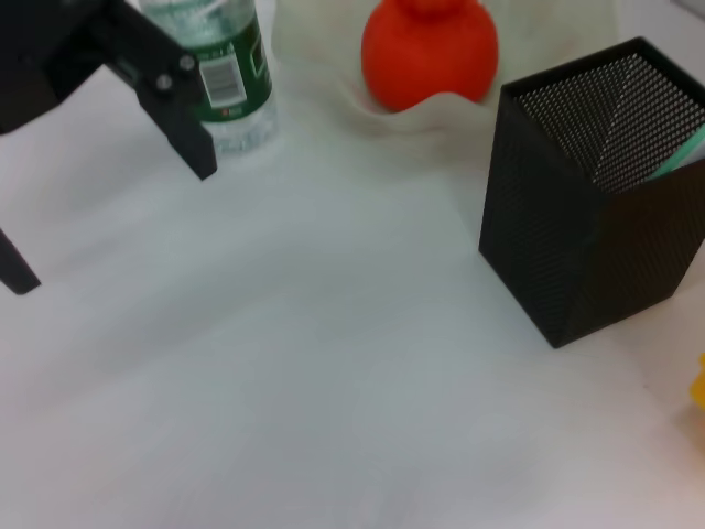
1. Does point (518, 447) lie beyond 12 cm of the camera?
yes
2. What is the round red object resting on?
It is resting on a pale, rumpled cloth-like sheet.
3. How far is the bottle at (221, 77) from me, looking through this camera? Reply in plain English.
The camera is separated from the bottle at (221, 77) by 37.1 cm.
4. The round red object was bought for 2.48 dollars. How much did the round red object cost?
The round red object cost 2.48 dollars.
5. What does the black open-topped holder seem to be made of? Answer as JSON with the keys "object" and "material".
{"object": "black open-topped holder", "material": "metal mesh"}
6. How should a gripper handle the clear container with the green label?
Grip it gently around its sides and keep it upright, so that it isn't crushed or tipped over.
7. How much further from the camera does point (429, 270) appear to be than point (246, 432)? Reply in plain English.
The extra depth of point (429, 270) over point (246, 432) is 4.9 cm.
